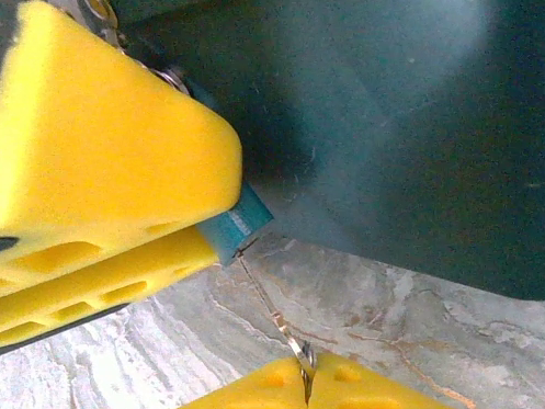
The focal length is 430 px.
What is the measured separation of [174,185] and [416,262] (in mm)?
47

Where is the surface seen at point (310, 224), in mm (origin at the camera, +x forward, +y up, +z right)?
(96, -4, 9)

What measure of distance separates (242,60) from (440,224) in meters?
0.044

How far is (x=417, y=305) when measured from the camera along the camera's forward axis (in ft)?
0.416

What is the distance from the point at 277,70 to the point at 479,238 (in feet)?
0.141

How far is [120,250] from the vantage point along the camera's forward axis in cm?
7.2

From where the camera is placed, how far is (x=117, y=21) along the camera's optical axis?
8.7 cm

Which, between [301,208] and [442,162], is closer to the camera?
[442,162]

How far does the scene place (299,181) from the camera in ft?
0.285

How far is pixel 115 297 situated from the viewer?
9.7 centimetres

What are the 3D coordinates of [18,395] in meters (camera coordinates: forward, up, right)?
(0.212, -0.093, -0.123)

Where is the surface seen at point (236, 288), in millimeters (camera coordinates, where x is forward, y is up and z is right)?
(169, -33, -14)

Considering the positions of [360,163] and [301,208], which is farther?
[301,208]

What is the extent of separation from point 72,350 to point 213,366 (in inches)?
3.44

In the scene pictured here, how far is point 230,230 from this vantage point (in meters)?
0.081

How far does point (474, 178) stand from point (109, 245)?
56 mm

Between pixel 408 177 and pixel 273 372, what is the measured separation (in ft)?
0.147

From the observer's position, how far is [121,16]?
8.6cm

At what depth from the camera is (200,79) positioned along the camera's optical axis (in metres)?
0.085

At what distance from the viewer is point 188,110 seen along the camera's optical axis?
7.3 cm
